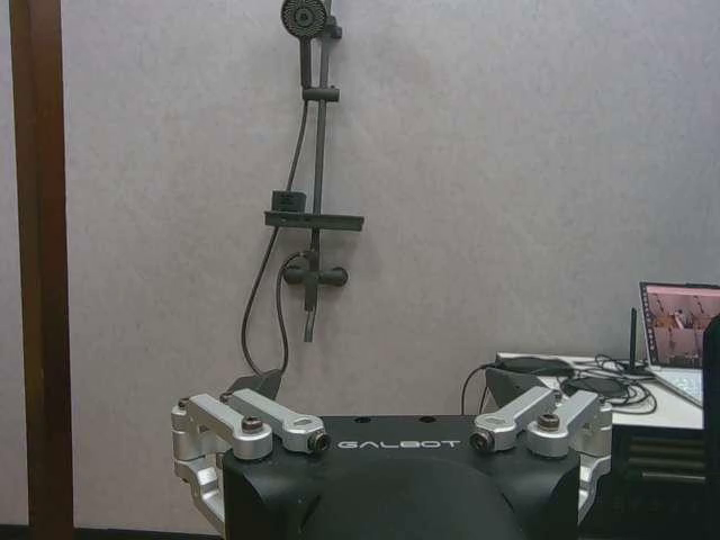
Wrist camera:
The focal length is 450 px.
The point at (509, 114) appears at a camera distance of 4.2 ft.
The range from the camera to the point at (470, 223) is 4.3 ft.
Measured from the camera, the point at (691, 123) is 4.2 ft away.
The photo places the point at (504, 72) at a depth of 4.2 ft.
Looking through the camera, the point at (149, 36) is about 4.2 ft away.
The photo places the point at (108, 348) at a depth of 4.5 ft.
In this image, the depth of the point at (7, 334) is roughly 4.5 ft.
